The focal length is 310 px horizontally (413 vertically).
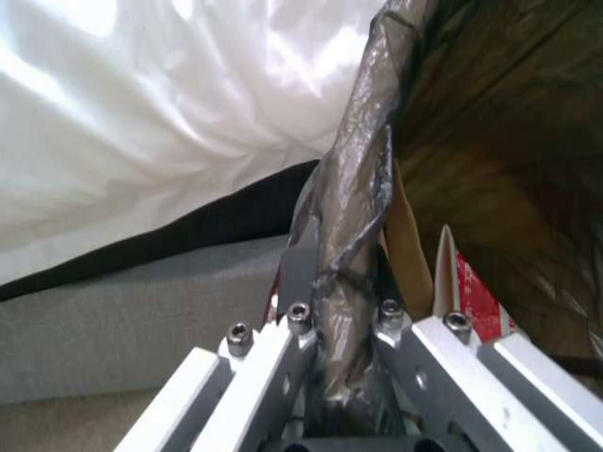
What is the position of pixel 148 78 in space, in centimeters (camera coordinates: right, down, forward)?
(-13.3, -9.8, 26.6)

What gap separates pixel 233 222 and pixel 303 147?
0.13 metres

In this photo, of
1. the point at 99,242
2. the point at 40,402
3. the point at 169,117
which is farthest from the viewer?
the point at 40,402

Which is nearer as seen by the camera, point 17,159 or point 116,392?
point 17,159

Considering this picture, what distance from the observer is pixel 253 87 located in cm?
30.4

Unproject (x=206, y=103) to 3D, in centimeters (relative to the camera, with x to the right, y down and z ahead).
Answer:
(-9.1, -9.0, 29.3)

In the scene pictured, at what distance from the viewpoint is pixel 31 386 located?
436 mm

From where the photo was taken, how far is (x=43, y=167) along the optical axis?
269 mm

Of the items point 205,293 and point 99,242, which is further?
point 205,293

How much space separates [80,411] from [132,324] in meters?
0.15

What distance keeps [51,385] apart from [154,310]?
0.606 ft

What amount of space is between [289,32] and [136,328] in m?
0.35

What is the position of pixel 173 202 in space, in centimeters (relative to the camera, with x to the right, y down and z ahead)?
(-14.1, -2.2, 34.0)

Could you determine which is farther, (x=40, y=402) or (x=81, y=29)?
(x=40, y=402)

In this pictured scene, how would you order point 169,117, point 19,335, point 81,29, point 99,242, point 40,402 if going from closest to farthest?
1. point 81,29
2. point 169,117
3. point 99,242
4. point 19,335
5. point 40,402

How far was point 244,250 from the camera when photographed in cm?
44.5

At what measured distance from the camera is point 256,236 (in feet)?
1.49

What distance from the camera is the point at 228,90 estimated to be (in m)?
0.30

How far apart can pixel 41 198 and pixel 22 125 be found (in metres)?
0.06

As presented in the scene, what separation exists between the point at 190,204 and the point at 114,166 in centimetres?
8.4

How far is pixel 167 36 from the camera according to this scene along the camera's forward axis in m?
0.26

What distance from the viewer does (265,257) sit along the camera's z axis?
0.44 meters

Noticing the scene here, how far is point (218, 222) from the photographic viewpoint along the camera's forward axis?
16.58 inches
